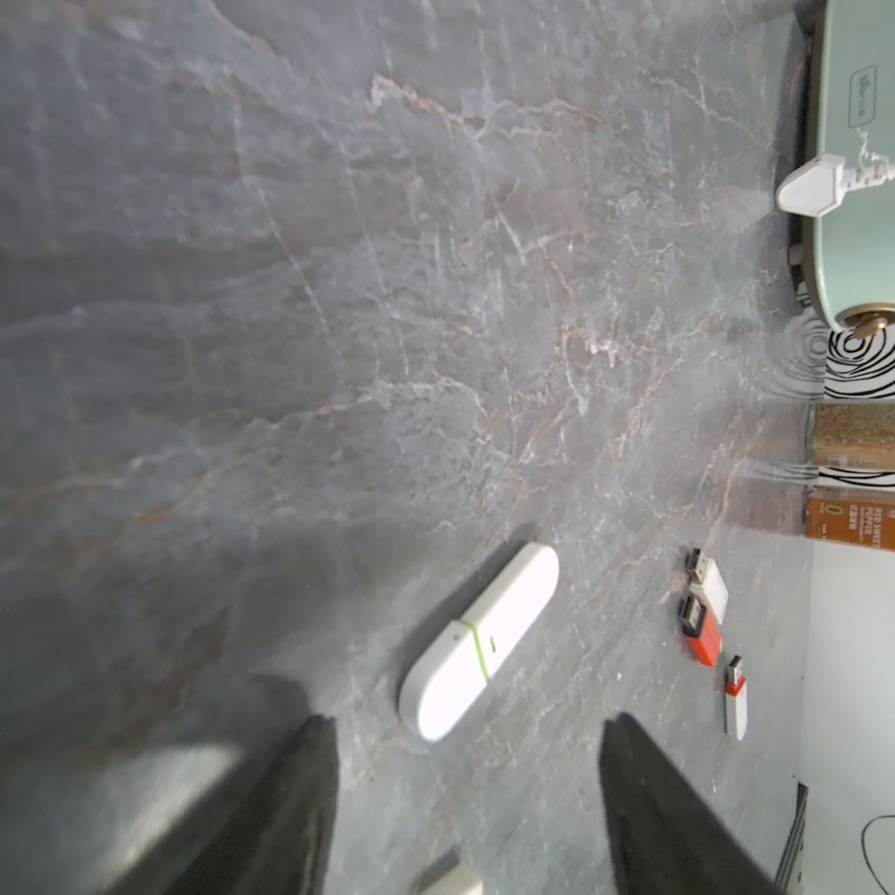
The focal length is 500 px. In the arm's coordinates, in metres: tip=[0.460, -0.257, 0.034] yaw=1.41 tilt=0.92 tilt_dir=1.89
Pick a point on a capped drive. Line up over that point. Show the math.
Capped drive: at (480, 641)
Going straight down, the gripper lands at: (398, 696)
Offset right in the image ≈ 0.023 m
Offset up in the image ≈ 0.005 m
Image right, in the arm's axes = (cos(yaw), sin(yaw)) = (cos(1.41), sin(1.41)) = (0.160, 0.987)
Image up, in the arm's axes = (-sin(yaw), cos(yaw)) = (-0.987, 0.160)
Move = offset right × image right + offset up × image up = 0.023 × (0.160, 0.987) + 0.005 × (-0.987, 0.160) = (-0.001, 0.024) m
Goal = tip + move = (0.460, -0.257) + (-0.001, 0.024) = (0.459, -0.233) m
Length of the move = √((-0.001)² + 0.024²) = 0.024 m
Already lined up (within 0.02 m)? 0.024 ≥ 0.02, so no
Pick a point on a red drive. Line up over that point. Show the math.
Red drive: at (701, 632)
Going straight down, the gripper lands at: (398, 696)
Offset right in the image ≈ 0.189 m
Offset up in the image ≈ -0.048 m (measured in the arm's xy plane; from this camera angle, the point appears above the landing spot)
Image right, in the arm's axes = (cos(yaw), sin(yaw)) = (cos(1.41), sin(1.41)) = (0.160, 0.987)
Image up, in the arm's axes = (-sin(yaw), cos(yaw)) = (-0.987, 0.160)
Move = offset right × image right + offset up × image up = 0.189 × (0.160, 0.987) + (-0.048) × (-0.987, 0.160) = (0.078, 0.179) m
Goal = tip + move = (0.460, -0.257) + (0.078, 0.179) = (0.538, -0.078) m
Length of the move = √(0.078² + 0.179²) = 0.195 m
Already lined up (within 0.02 m)? 0.195 ≥ 0.02, so no
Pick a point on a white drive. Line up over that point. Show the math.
White drive: at (710, 582)
Going straight down, the gripper lands at: (398, 696)
Offset right in the image ≈ 0.202 m
Offset up in the image ≈ -0.028 m (measured in the arm's xy plane; from this camera angle, the point appears above the landing spot)
Image right, in the arm's axes = (cos(yaw), sin(yaw)) = (cos(1.41), sin(1.41)) = (0.160, 0.987)
Image up, in the arm's axes = (-sin(yaw), cos(yaw)) = (-0.987, 0.160)
Move = offset right × image right + offset up × image up = 0.202 × (0.160, 0.987) + (-0.028) × (-0.987, 0.160) = (0.060, 0.195) m
Goal = tip + move = (0.460, -0.257) + (0.060, 0.195) = (0.520, -0.062) m
Length of the move = √(0.060² + 0.195²) = 0.204 m
Already lined up (within 0.02 m)? 0.204 ≥ 0.02, so no
